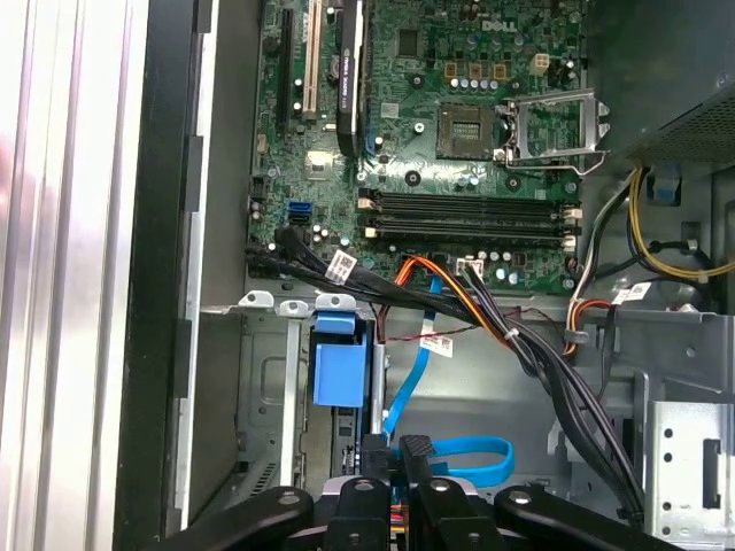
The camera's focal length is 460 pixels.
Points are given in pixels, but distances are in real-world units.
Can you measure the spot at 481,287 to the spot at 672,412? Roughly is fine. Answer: ~13 cm
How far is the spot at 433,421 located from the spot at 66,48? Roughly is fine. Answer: About 42 cm apart.
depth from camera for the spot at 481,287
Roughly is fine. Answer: Looks like 29 cm.
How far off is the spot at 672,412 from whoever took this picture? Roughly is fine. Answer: Around 19 cm.
